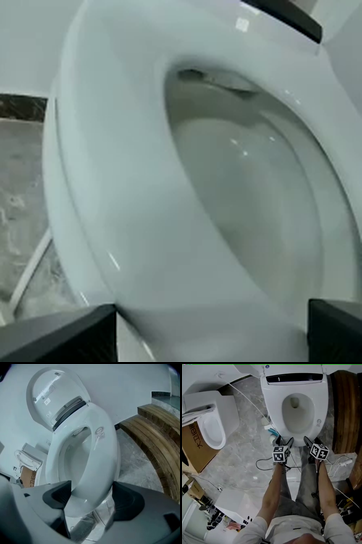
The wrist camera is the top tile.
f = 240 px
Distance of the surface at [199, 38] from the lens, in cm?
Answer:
26.1 cm.
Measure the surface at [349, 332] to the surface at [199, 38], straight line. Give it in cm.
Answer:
29.7 cm.
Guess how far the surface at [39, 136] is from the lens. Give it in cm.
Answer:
66.6 cm.
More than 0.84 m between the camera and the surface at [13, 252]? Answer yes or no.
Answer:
No.
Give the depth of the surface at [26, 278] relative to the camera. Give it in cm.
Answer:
45.8 cm.
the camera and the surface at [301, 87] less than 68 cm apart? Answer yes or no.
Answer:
Yes.
